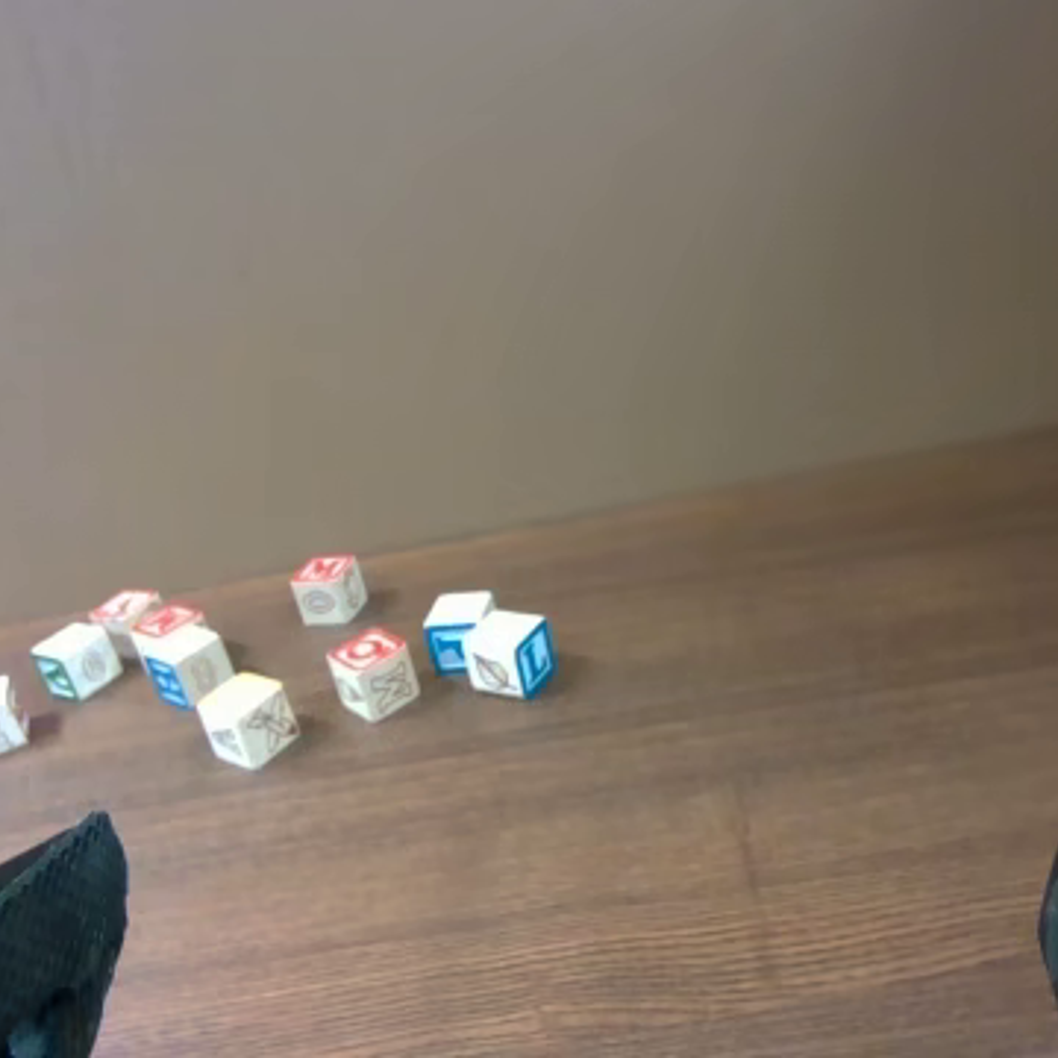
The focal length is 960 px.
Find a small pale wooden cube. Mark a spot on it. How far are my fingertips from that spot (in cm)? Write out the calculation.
Where the fingertips would meet: at (582, 876), depth: about 9.5 cm
Small pale wooden cube: at (251, 724), depth: about 43.6 cm
Forward = object depth - fingertip depth = 43.6 - 9.5 = 34.1 cm
Right of the fingertips: about -15.3 cm
Down from the fingertips: about 5.6 cm
Distance = sqrt(forward^2 + right^2 + down^2) = sqrt(34.1^2 + (-15.3)^2 + 5.6^2) = 37.8 cm
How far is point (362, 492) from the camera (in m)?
0.62
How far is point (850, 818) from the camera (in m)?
0.35
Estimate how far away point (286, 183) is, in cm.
54.0
